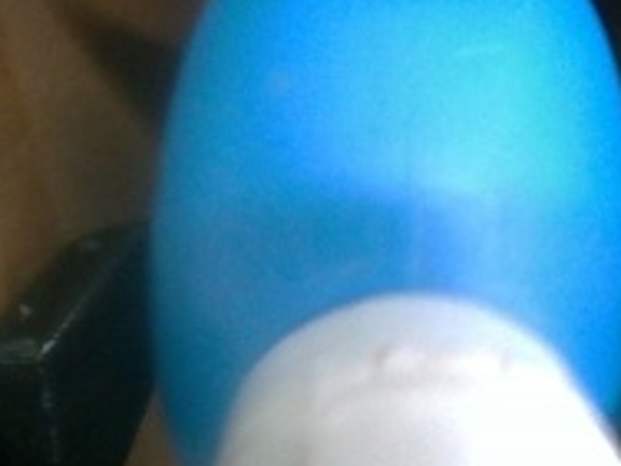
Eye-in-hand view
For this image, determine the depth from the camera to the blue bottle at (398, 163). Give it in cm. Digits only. 6.3
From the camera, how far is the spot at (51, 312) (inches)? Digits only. 2.8
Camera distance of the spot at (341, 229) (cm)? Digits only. 6.3
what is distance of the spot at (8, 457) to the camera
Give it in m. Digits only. 0.066
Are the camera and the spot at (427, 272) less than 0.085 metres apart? Yes
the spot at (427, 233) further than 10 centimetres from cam No
